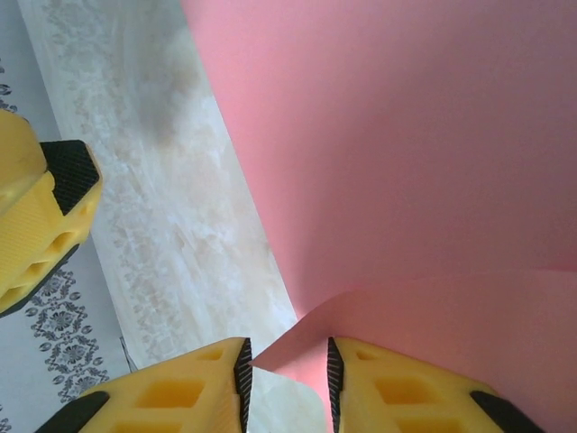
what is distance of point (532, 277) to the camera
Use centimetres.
5.4

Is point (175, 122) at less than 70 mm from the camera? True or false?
False

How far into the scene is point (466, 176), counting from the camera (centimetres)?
5.8

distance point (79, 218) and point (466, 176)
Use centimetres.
11.3

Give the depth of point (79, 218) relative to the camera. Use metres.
0.114

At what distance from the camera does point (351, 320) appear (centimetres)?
8.9

